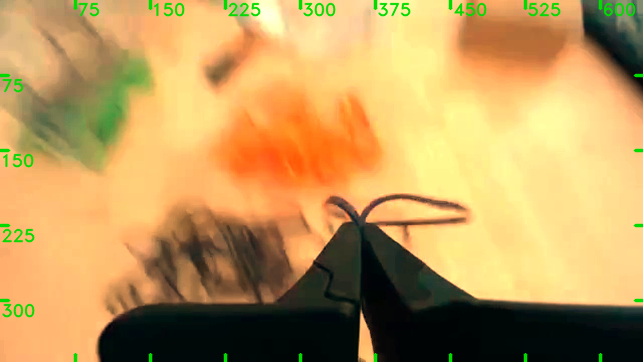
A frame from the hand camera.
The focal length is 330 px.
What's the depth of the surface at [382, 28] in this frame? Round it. 40 centimeters.
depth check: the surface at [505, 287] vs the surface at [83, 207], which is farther The surface at [83, 207].
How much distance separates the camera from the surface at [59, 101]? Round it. 33 centimeters.
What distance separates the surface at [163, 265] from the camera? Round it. 24 centimeters.
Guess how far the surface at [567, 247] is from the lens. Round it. 24 centimeters.
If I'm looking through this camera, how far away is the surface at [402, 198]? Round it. 27 centimeters.
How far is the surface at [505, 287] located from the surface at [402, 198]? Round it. 10 centimeters.
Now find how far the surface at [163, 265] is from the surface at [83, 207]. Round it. 9 centimeters.
